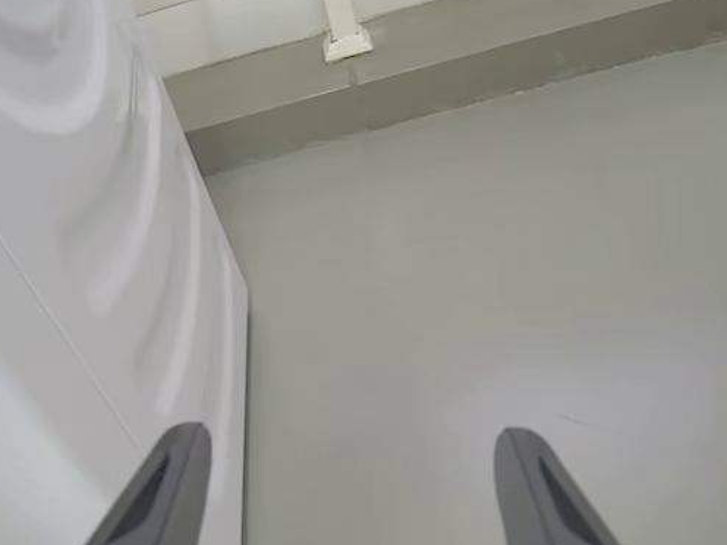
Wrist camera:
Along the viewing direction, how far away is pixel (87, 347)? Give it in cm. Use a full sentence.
Seen from the camera, pixel (87, 347) lies at a depth of 37.6 centimeters.
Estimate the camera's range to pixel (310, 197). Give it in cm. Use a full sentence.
Relative to the camera, pixel (310, 197) sits at a depth of 95.7 centimeters.
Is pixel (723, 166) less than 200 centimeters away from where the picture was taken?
Yes.
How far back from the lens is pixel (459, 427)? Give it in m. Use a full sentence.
Pixel (459, 427) appears at a camera distance of 0.600 meters.
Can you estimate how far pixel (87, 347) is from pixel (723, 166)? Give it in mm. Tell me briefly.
Straight-line distance, pixel (723, 166) to pixel (87, 347): 689 millimeters.
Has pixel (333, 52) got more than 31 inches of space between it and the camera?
Yes.
